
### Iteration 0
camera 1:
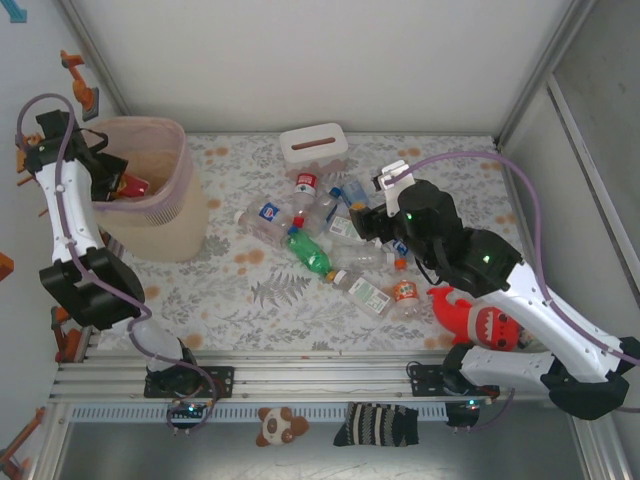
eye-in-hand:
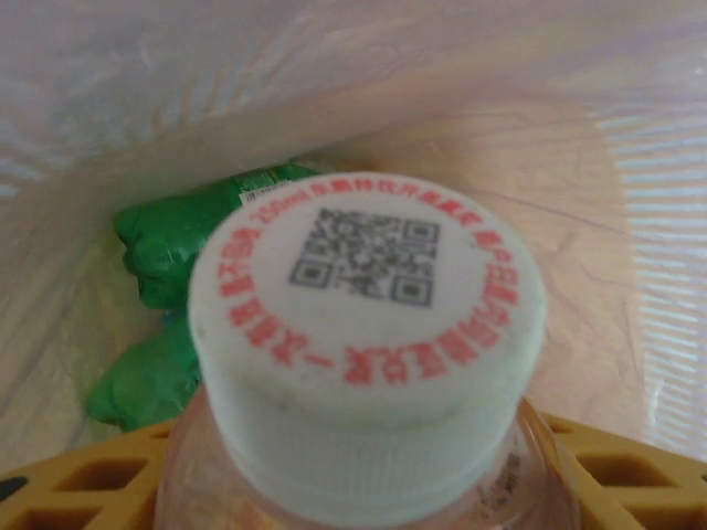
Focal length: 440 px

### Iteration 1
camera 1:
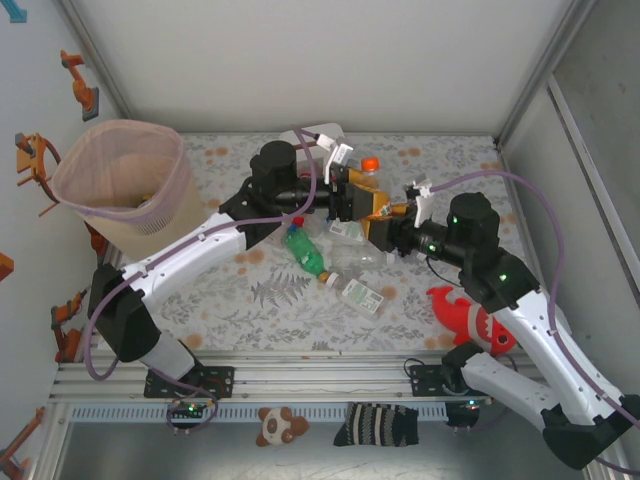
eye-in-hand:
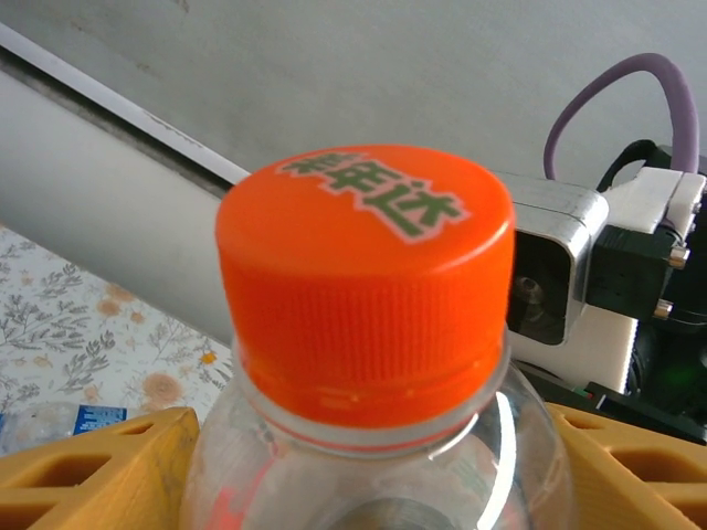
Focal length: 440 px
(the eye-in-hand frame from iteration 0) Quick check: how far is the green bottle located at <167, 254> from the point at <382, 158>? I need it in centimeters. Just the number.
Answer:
12.9
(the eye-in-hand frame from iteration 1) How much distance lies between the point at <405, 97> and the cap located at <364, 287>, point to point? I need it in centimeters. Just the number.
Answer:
59.4
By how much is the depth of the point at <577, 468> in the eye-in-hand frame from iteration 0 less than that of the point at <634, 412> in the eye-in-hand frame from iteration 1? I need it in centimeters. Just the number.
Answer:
6.8
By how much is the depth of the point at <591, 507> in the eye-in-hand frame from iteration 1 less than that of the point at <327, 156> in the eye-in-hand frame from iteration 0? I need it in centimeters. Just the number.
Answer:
18.5
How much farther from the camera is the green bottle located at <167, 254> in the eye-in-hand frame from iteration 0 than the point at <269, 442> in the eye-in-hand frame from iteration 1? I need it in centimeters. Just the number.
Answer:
16.8
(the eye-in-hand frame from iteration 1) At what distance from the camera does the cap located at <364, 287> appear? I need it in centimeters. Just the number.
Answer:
4.4
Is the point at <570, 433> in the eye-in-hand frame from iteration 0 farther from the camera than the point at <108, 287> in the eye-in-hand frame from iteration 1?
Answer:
no
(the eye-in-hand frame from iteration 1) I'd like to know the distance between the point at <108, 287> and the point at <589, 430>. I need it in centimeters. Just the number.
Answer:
65.2
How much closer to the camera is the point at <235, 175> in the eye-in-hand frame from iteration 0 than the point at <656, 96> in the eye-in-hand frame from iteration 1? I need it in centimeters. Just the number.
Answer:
31.5
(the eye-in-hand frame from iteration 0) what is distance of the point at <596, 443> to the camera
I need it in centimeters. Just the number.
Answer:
7.1
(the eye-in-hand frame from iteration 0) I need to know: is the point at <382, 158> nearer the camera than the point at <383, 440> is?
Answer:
no
